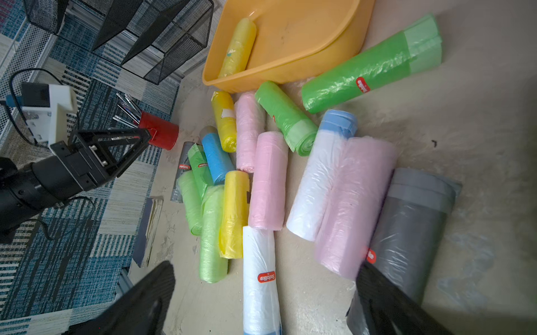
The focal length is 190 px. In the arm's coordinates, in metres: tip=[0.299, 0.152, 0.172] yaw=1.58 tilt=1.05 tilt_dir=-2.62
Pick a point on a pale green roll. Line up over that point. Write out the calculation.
Pale green roll: pixel (213, 265)
Going straight down, the gripper lands at: (348, 263)
Gap right in the picture ≈ -0.219 m
Gap up in the picture ≈ -0.013 m
Picture right, in the arm's axes = (cos(yaw), sin(yaw)) = (cos(1.58), sin(1.58)) = (-0.009, 1.000)
Picture up, in the arm's axes = (-sin(yaw), cos(yaw)) = (-1.000, -0.009)
Move = gap right × picture right + gap up × picture up = -0.219 × (-0.009, 1.000) + (-0.013) × (-1.000, -0.009) = (0.015, -0.219) m
Target = tip + move = (0.299, 0.152) + (0.015, -0.219) = (0.314, -0.067) m
Length of the move = √(0.015² + (-0.219)²) = 0.220 m
Lined up already (within 0.02 m)? 0.220 ≥ 0.02, so no
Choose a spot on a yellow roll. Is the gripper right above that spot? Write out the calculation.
Yellow roll: pixel (237, 180)
Going straight down, the gripper lands at: (348, 263)
Gap right in the picture ≈ -0.169 m
Gap up in the picture ≈ 0.113 m
Picture right, in the arm's axes = (cos(yaw), sin(yaw)) = (cos(1.58), sin(1.58)) = (-0.009, 1.000)
Picture up, in the arm's axes = (-sin(yaw), cos(yaw)) = (-1.000, -0.009)
Move = gap right × picture right + gap up × picture up = -0.169 × (-0.009, 1.000) + 0.113 × (-1.000, -0.009) = (-0.111, -0.170) m
Target = tip + move = (0.299, 0.152) + (-0.111, -0.170) = (0.188, -0.018) m
Length of the move = √((-0.111)² + (-0.170)²) = 0.203 m
Lined up (within 0.02 m)? 0.203 ≥ 0.02, so no
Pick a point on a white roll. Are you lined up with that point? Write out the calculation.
White roll: pixel (261, 305)
Going straight down, the gripper lands at: (348, 263)
Gap right in the picture ≈ -0.115 m
Gap up in the picture ≈ -0.049 m
Picture right, in the arm's axes = (cos(yaw), sin(yaw)) = (cos(1.58), sin(1.58)) = (-0.009, 1.000)
Picture up, in the arm's axes = (-sin(yaw), cos(yaw)) = (-1.000, -0.009)
Move = gap right × picture right + gap up × picture up = -0.115 × (-0.009, 1.000) + (-0.049) × (-1.000, -0.009) = (0.050, -0.115) m
Target = tip + move = (0.299, 0.152) + (0.050, -0.115) = (0.349, 0.037) m
Length of the move = √(0.050² + (-0.115)²) = 0.125 m
Lined up (within 0.02 m)? 0.125 ≥ 0.02, so no
